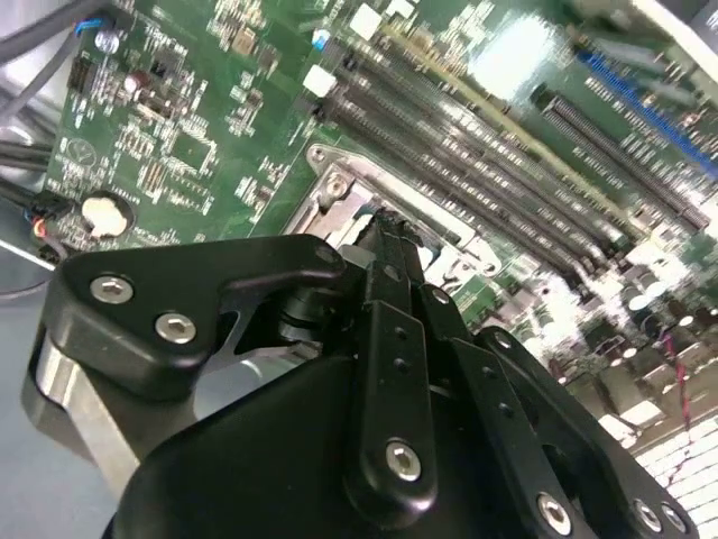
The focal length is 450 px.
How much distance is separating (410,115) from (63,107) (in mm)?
140

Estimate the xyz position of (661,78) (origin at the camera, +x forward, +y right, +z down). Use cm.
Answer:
(11.2, 7.8, -4.8)

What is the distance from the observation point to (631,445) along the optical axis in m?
0.226

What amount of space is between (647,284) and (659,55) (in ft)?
0.438

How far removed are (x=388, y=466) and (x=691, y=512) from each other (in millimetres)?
208

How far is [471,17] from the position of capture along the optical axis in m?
0.152

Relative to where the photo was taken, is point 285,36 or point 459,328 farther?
point 285,36

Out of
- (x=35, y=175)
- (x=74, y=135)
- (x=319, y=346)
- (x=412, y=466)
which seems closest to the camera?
(x=412, y=466)

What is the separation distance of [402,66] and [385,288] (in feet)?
0.298

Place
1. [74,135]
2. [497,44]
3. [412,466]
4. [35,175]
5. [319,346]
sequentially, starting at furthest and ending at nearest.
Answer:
[35,175] → [74,135] → [497,44] → [319,346] → [412,466]

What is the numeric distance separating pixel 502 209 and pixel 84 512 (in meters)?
0.325

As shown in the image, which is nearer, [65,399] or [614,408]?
[65,399]

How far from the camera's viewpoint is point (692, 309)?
21.4 centimetres

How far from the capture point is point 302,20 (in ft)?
0.512

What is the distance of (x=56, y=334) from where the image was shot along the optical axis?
67 mm

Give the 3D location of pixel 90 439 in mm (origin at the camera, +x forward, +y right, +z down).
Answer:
(68, -41, 27)

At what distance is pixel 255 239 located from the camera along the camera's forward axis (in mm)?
100

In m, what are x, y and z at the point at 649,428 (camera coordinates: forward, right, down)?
(0.222, 0.148, 0.081)

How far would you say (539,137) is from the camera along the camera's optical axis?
0.568ft

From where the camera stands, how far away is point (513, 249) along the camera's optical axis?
20.2 centimetres

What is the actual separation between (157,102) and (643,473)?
18.4 centimetres

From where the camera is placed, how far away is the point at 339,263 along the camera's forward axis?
112 millimetres
